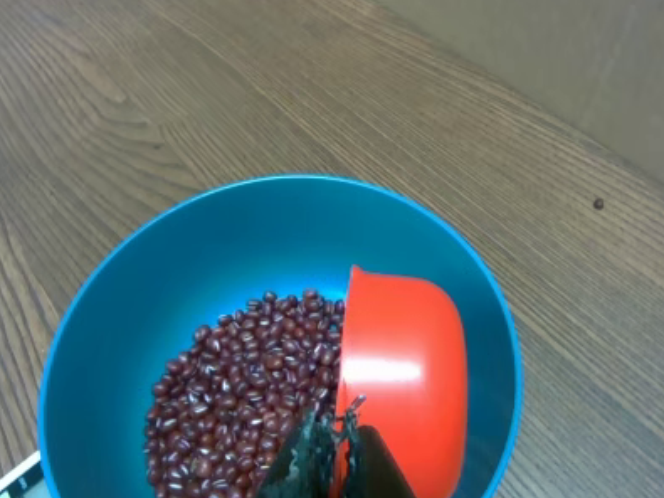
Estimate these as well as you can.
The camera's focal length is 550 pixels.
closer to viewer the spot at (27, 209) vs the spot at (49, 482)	The spot at (49, 482)
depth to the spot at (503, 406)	18.4cm
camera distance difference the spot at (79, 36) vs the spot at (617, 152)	12.4cm
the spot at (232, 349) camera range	25.7cm
